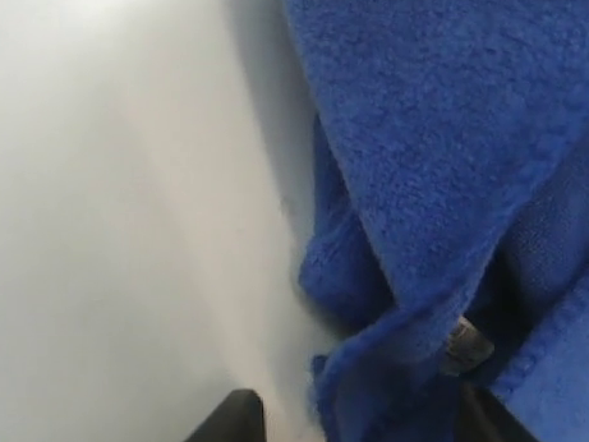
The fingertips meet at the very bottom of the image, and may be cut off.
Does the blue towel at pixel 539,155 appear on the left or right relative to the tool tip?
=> right
